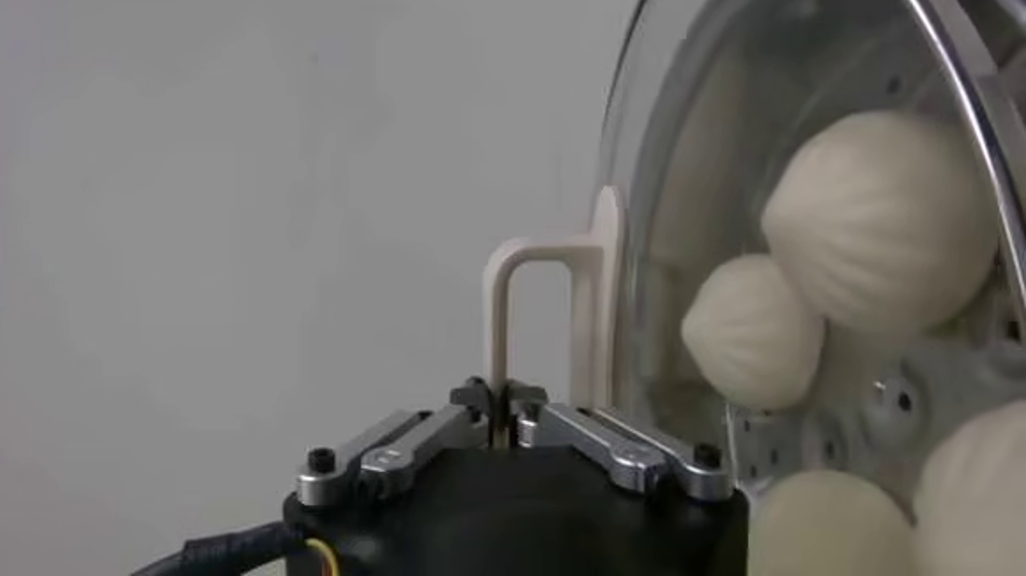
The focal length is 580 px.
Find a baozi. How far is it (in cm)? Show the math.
Position in the image: (752, 331)
Edges: (706, 279), (803, 396)
Apparent span = √((803 - 706)² + (396 - 279)²) = 152 px
Real span ≈ 6.9 cm
Depth = focal length · real span / apparent span = 580 · 6.9 / 152 = 26.3 cm
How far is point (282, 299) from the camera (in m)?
0.532
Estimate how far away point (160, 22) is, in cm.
49.7
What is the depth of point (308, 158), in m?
0.510
